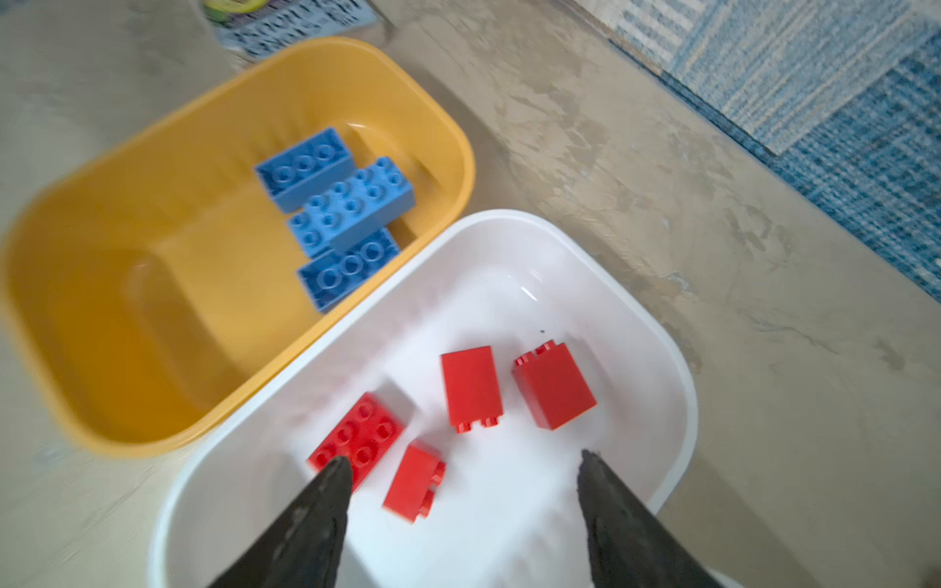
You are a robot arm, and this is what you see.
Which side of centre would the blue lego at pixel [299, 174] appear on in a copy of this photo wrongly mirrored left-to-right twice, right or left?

left

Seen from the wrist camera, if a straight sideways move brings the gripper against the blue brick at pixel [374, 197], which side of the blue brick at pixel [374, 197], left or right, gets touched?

right

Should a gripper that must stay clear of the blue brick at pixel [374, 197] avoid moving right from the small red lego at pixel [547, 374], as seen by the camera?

no

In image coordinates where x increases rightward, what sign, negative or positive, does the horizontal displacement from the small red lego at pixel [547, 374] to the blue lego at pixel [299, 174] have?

negative

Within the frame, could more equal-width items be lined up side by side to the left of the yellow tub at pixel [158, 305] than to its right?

no

